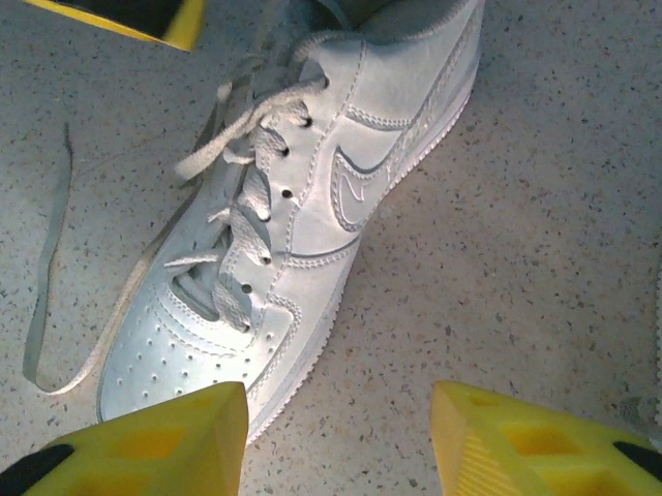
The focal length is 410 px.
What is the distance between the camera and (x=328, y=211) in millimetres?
155

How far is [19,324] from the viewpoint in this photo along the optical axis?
0.791 ft

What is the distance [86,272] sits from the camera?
245 millimetres

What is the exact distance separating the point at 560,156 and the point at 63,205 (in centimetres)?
30.4

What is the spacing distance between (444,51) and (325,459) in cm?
19.1

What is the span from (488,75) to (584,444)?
23.4cm

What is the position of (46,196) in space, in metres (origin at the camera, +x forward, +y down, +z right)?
(0.264, -0.036, -0.188)

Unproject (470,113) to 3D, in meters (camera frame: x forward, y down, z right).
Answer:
(0.238, -0.082, 0.081)

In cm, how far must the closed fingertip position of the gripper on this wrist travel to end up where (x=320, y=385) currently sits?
12.1

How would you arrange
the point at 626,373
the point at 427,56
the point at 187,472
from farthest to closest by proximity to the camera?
the point at 626,373 → the point at 427,56 → the point at 187,472

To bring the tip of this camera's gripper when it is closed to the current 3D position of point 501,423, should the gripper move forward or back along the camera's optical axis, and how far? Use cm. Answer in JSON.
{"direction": "back", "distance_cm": 2.3}

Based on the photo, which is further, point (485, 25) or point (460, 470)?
point (485, 25)

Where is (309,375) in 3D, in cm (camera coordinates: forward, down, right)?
(21.0, 6.4, -1.2)

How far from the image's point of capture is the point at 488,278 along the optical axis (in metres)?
0.212

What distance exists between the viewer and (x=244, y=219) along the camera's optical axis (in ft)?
0.475

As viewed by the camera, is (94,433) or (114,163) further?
(114,163)

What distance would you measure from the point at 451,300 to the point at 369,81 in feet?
0.400

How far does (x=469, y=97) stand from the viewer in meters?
0.237

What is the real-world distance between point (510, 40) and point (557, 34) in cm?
2.7

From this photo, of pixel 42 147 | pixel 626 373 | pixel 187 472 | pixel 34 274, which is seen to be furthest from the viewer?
pixel 42 147

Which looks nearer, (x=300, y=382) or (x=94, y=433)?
(x=94, y=433)

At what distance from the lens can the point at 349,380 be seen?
0.207 meters

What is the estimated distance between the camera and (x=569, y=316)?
0.201 meters

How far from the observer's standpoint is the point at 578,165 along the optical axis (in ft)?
0.726

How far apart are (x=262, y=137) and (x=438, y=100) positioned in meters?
0.081

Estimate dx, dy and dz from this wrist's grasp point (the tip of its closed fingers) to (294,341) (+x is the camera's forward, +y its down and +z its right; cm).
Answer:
(7.8, 0.3, -1.8)

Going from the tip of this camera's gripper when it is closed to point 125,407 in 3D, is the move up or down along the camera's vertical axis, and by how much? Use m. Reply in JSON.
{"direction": "down", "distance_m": 0.029}
